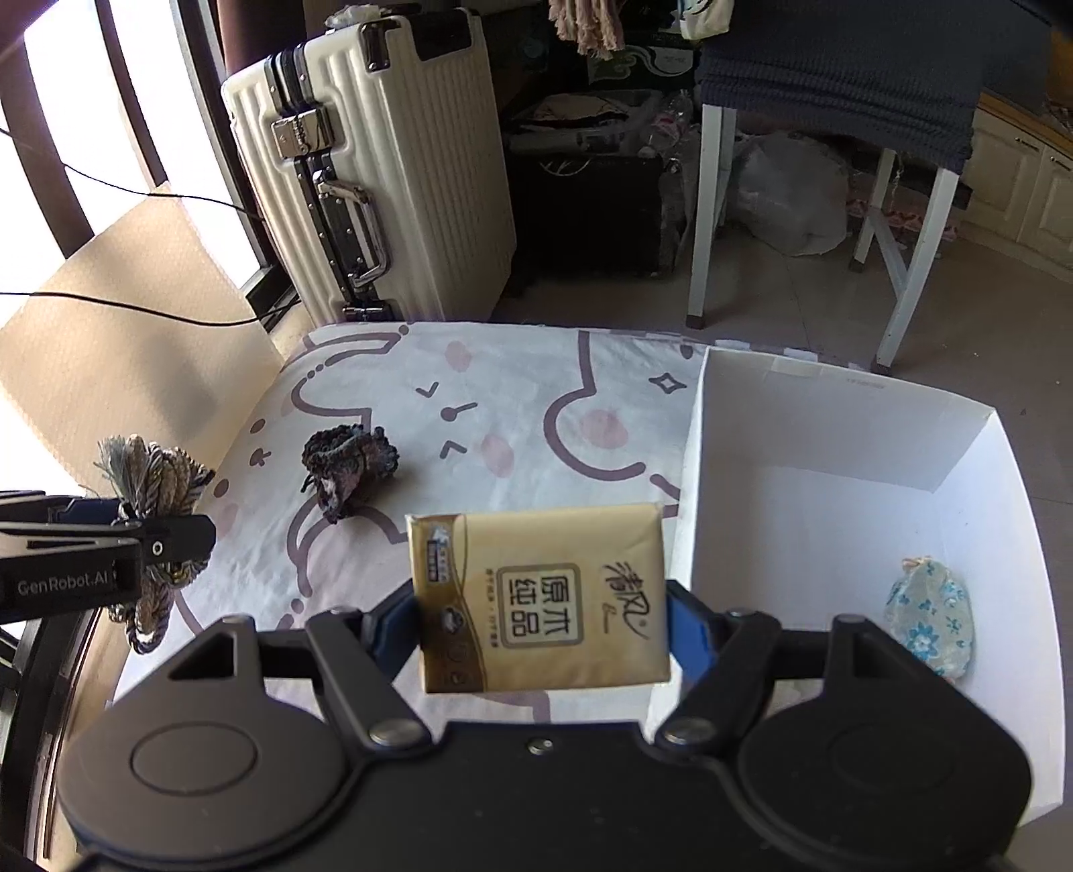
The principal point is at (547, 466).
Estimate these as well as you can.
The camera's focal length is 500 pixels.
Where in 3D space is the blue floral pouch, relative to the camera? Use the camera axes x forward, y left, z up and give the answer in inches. (10.7, -10.9, -4.3)
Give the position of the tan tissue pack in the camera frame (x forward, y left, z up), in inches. (4.6, 0.2, -1.3)
